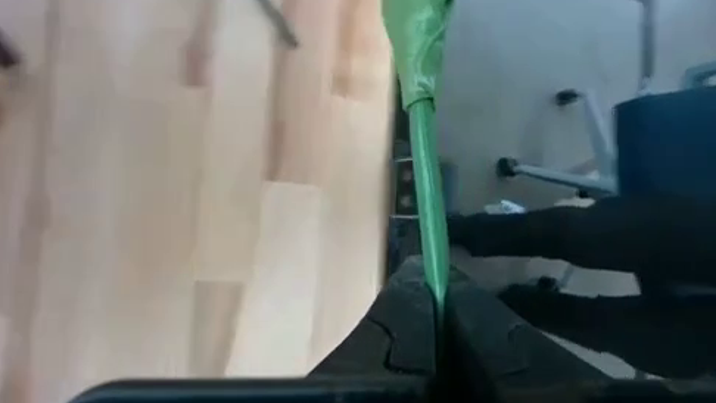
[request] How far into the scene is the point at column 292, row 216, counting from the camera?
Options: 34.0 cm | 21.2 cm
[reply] 34.0 cm
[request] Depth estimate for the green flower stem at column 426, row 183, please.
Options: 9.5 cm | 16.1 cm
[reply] 9.5 cm
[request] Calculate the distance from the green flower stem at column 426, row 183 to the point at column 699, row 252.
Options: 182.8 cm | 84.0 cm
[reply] 84.0 cm
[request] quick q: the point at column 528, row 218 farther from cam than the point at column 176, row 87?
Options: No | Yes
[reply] Yes
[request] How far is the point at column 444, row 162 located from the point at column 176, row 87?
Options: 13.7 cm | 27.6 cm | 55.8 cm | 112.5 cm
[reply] 112.5 cm
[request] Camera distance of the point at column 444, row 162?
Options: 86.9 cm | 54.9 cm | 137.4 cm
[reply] 137.4 cm
